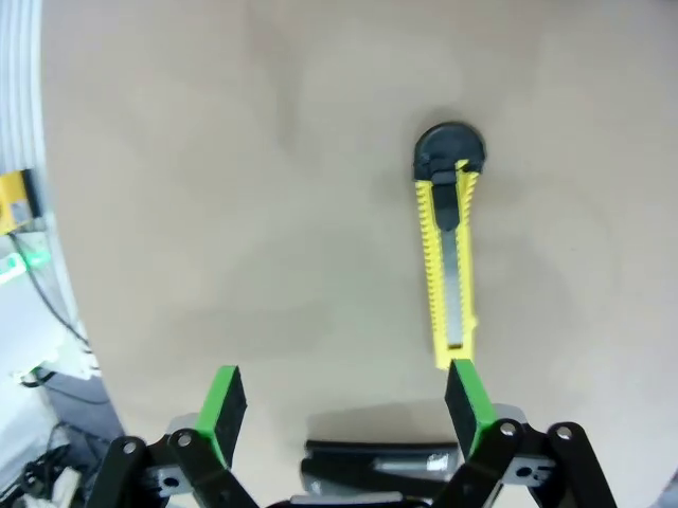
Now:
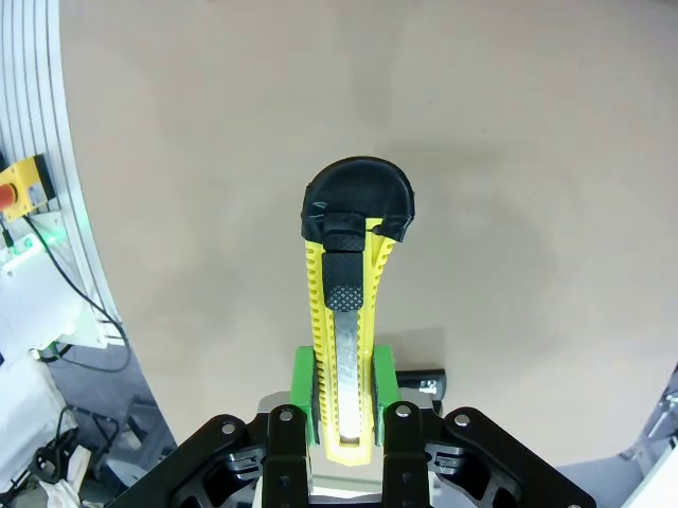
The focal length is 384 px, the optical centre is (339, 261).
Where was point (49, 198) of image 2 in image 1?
[34, 217]
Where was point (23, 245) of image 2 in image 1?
[6, 264]
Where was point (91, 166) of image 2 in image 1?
[64, 189]
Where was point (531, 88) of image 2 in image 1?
[579, 117]
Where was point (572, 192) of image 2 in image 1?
[619, 243]
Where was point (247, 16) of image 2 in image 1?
[239, 18]
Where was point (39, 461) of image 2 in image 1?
[27, 476]
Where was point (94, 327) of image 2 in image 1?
[78, 357]
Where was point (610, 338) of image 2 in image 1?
[643, 405]
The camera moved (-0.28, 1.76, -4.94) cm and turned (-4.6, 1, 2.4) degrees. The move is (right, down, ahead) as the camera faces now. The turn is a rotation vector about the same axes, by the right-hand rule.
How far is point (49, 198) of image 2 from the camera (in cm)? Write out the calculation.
Match in image 1: (34, 217)
Lens distortion: too large to triangulate
Depth by eye ≈ 43.7 cm
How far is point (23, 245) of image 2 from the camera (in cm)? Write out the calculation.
Match in image 1: (6, 264)
Lens distortion: too large to triangulate
Depth by eye ≈ 44.4 cm
